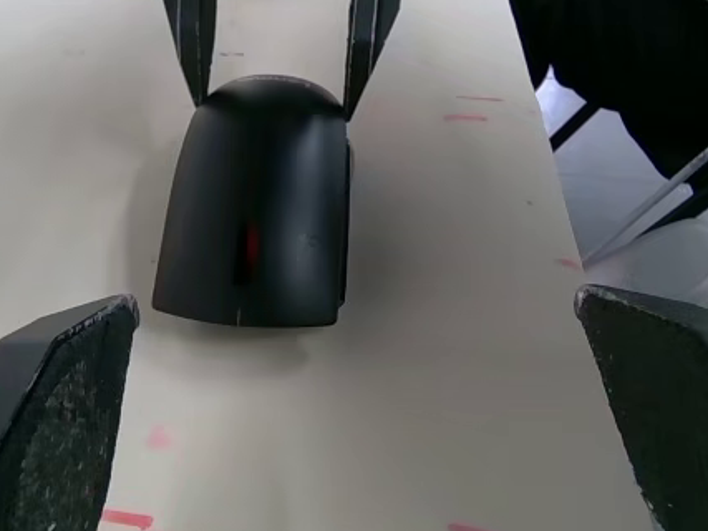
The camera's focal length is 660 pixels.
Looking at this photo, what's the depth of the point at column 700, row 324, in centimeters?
7.9 cm

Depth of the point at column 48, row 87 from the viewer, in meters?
0.305 m

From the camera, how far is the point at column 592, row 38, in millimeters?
914 mm

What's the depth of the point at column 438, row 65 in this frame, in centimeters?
34.2 cm

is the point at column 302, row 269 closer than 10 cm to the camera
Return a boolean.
False

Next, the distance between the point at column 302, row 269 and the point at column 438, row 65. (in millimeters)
187 mm

